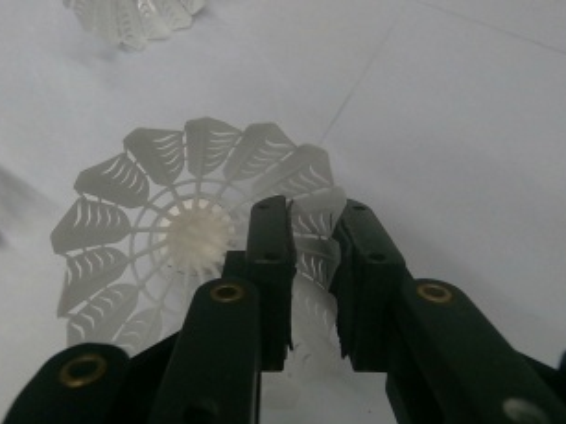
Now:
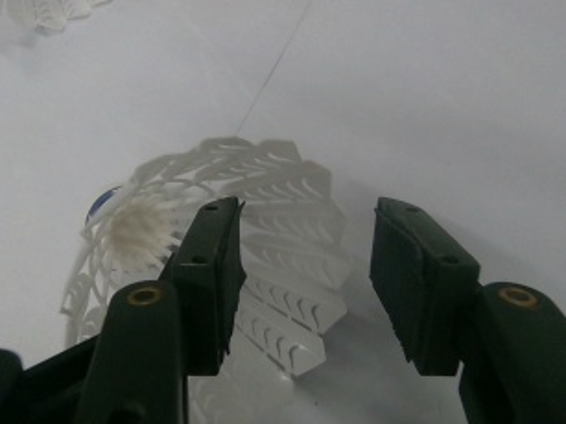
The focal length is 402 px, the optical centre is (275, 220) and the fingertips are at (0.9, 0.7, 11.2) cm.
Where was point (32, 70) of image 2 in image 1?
[111, 83]
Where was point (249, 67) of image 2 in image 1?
[319, 105]
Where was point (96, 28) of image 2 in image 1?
[174, 50]
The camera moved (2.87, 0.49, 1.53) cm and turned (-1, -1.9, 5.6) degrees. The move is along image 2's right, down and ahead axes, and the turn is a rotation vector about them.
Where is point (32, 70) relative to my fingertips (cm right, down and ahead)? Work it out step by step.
Match in image 1: (111, 83)
Lens distortion: small
With the camera's turn undone = (111, 83) rotated by (1, 1.9, -5.6) degrees = (113, 93)
Shift in x = 113 - 32 = 81 px
Pixels from centre = 113 - 275 = -162 px
Depth = (focal length · move right - pixels from centre · move ahead) / shift = (402 · 2.87 - (-162) · 1.53) / 81 = (1153.74 - (-247.86)) / 81 = 1401.6 / 81 = 17.3 cm
Right of the camera = (x - centre x) · depth / focal length = (32 - 275) · 17.3 / 402 = -10.5 cm
Down from the camera = (y - centre y) · depth / focal length = (70 - 220) · 17.3 / 402 = -6.5 cm
Offset = (right, down, depth) - fingertips = (-10.5, -6.5, 17.3) - (0.9, 0.7, 11.2) = (-11.4, -7.2, 6.1) cm
Is that point where the fingertips would close? no
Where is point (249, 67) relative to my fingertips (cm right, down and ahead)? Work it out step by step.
Match in image 1: (319, 105)
Lens distortion: small
With the camera's turn undone = (319, 105) rotated by (1, 1.9, -5.6) degrees = (321, 92)
Shift in x = 321 - 249 = 72 px
Pixels from centre = 321 - 275 = 46 px
Depth = (focal length · move right - pixels from centre · move ahead) / shift = (402 · 2.87 - 46 · 1.53) / 72 = (1153.74 - 70.38) / 72 = 1083.36 / 72 = 15.0 cm
Right of the camera = (x - centre x) · depth / focal length = (249 - 275) · 15.0 / 402 = -1.0 cm
Down from the camera = (y - centre y) · depth / focal length = (67 - 220) · 15.0 / 402 = -5.7 cm
Offset = (right, down, depth) - fingertips = (-1.0, -5.7, 15.0) - (0.9, 0.7, 11.2) = (-1.9, -6.4, 3.8) cm
Is that point where the fingertips would close? no
